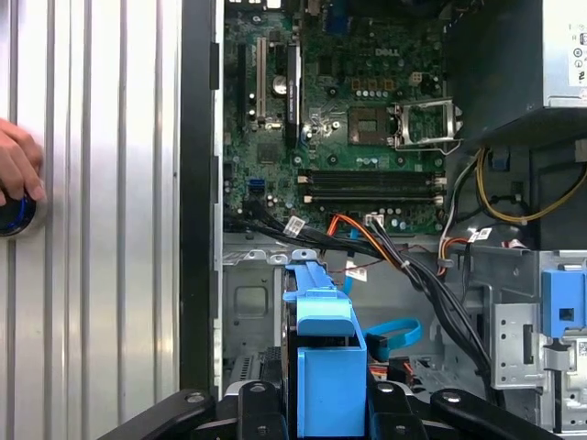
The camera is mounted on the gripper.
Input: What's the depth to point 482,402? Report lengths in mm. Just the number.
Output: 105
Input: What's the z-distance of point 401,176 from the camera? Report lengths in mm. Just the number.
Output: 394
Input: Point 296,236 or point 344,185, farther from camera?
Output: point 344,185
